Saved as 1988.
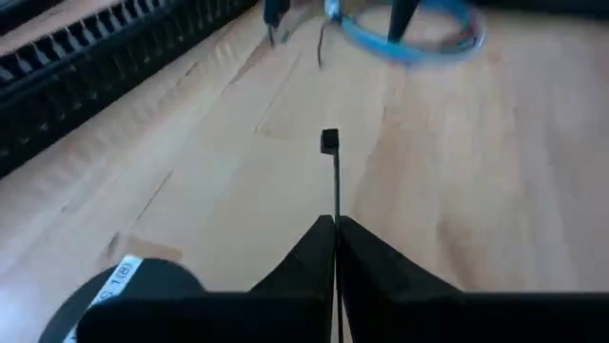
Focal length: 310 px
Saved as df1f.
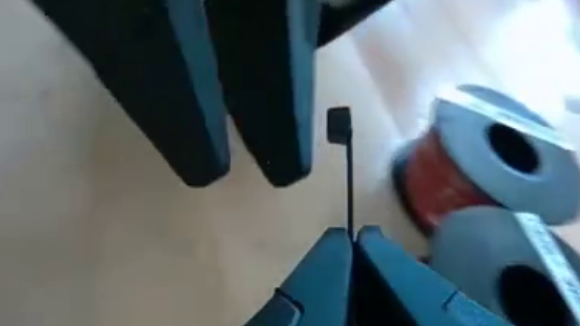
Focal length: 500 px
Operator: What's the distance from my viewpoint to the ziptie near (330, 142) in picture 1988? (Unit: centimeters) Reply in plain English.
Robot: Close to 12.8 centimeters.
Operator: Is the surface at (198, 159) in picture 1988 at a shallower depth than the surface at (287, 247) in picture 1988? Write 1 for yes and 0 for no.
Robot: 0
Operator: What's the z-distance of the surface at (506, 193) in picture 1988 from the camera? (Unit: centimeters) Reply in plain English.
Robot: Maybe 20.8 centimeters.
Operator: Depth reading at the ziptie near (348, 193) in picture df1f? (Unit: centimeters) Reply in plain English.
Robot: Close to 17.5 centimeters.
